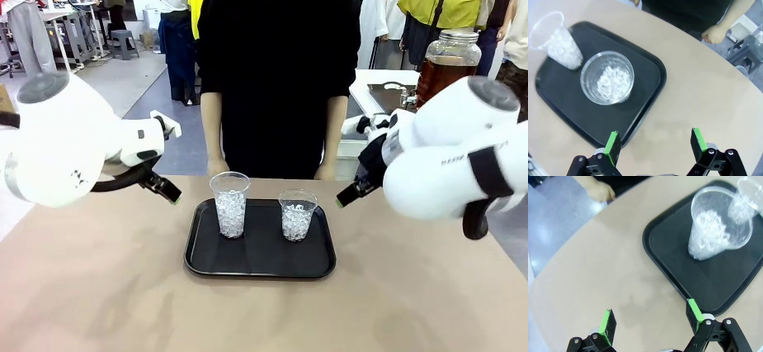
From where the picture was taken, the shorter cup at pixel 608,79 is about thirty centimetres away.
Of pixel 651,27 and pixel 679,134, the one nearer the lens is pixel 679,134.
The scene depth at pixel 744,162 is twenty-five centimetres.
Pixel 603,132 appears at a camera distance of thirty centimetres.
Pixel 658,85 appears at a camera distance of thirty-one centimetres.
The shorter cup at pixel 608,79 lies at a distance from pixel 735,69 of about thirty-four centimetres.
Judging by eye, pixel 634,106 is thirty-one centimetres from the camera.
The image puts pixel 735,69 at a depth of thirty-one centimetres.
